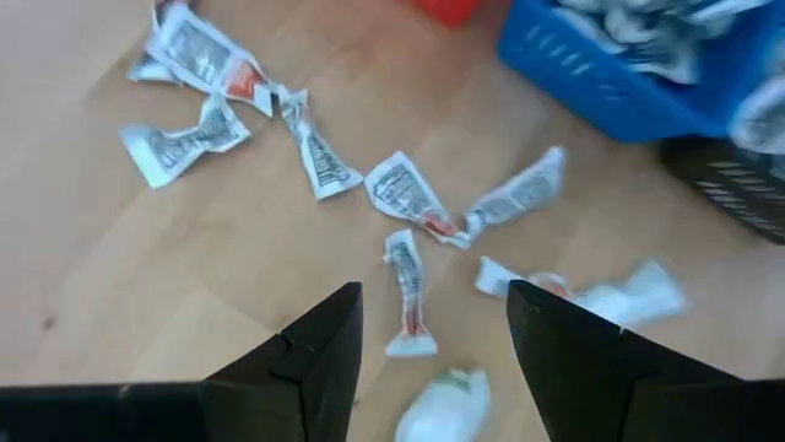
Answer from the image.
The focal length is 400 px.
horizontal and vertical TCP correction for the twisted white sachet near (407, 298): left by 4 millimeters, down by 44 millimeters
gripper advance to level with the twisted white sachet near (407, 298): 73 millimeters
